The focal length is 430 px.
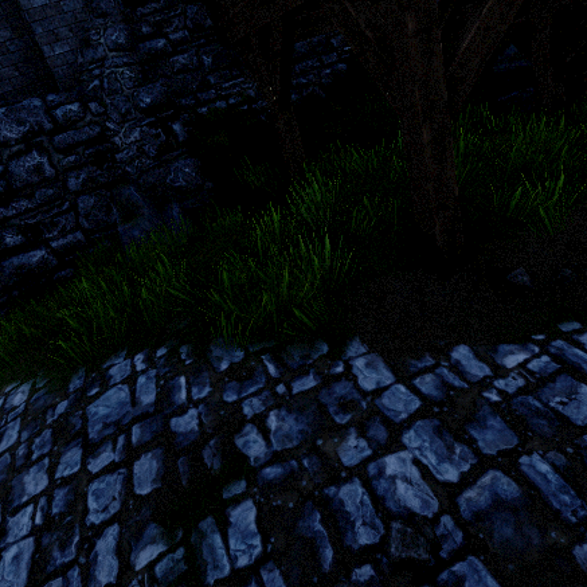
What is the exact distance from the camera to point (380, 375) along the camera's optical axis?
3.30 meters

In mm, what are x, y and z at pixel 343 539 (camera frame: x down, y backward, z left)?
(1360, -2515, -270)

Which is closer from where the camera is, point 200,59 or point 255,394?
point 255,394

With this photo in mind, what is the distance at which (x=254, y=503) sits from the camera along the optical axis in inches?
110

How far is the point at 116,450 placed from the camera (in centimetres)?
336

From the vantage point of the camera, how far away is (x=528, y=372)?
10.3 feet

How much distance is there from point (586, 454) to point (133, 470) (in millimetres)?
2919

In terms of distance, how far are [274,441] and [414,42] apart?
10.4ft

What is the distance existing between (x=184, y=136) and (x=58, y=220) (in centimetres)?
285

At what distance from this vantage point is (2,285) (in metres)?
7.49

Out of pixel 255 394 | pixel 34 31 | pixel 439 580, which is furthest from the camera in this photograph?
pixel 34 31

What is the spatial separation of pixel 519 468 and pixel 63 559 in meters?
2.89

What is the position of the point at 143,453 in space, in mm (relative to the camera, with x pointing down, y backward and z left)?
(1189, -3266, 1133)

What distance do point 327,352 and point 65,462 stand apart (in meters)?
2.24

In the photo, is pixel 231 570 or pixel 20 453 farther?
pixel 20 453

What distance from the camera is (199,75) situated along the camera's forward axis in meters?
8.12

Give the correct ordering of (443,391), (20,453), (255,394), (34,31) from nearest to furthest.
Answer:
(443,391)
(255,394)
(20,453)
(34,31)

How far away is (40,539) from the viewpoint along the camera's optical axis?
2997mm

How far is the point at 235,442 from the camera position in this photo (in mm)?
3125

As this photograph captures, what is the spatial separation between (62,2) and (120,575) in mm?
8431

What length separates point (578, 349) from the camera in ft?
10.6

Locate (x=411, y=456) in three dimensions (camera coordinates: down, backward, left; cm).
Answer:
(99, -277, -72)

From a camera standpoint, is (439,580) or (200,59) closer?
(439,580)
